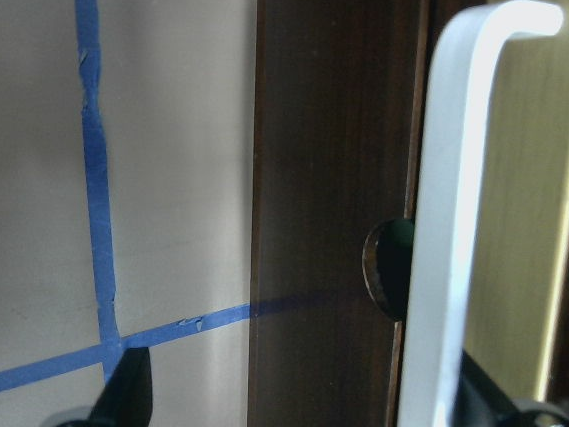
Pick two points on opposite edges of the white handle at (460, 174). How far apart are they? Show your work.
True span ≈ 10.3 cm
Edge pixels: (401, 387), (508, 1)
Apparent span = √((508 - 401)² + (387 - 1)²) = 401 px
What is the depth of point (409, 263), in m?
0.162
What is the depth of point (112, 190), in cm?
22.8
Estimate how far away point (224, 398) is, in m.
0.283
